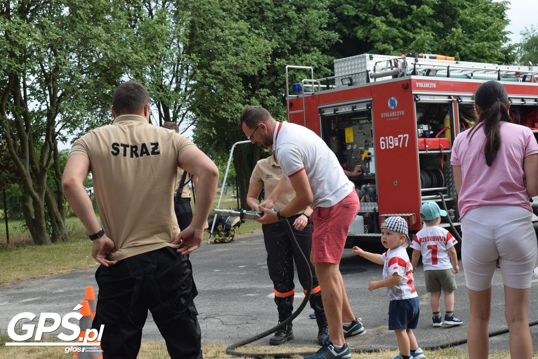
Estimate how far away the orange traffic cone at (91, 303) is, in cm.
493.8
